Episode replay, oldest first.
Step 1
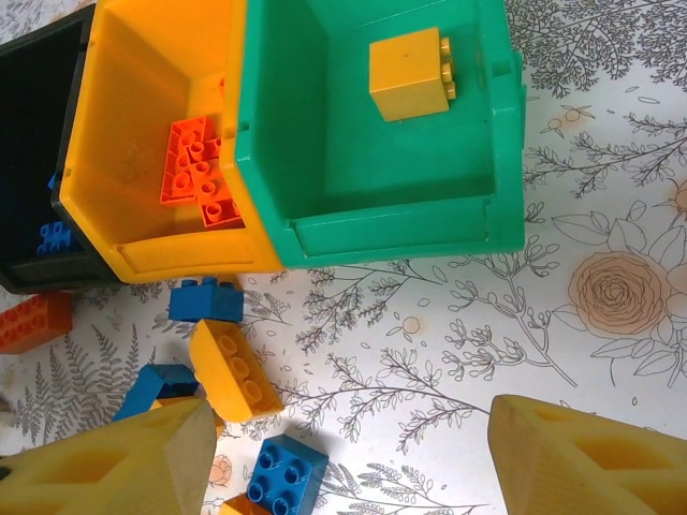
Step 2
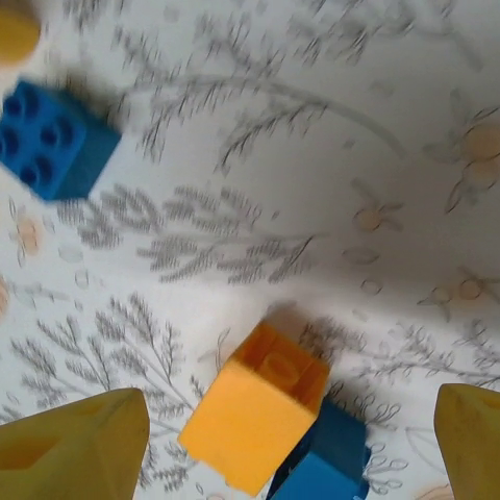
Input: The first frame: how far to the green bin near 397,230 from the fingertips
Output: 0.115 metres
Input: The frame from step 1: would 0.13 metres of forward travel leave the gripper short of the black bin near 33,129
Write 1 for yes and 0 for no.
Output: 1
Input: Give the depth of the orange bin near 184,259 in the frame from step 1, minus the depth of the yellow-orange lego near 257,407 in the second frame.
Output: 0.123 metres
